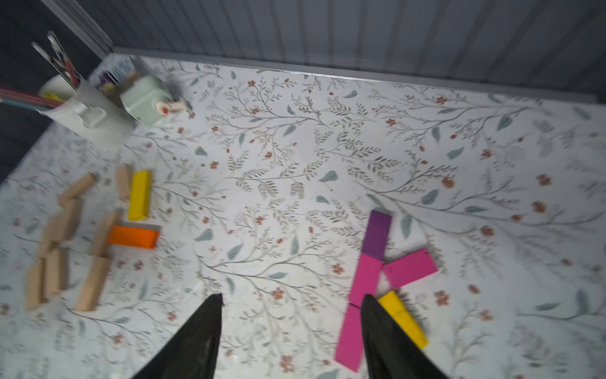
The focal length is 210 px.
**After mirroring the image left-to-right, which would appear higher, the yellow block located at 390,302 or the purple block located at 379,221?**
the purple block

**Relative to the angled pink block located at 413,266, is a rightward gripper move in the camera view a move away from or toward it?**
toward

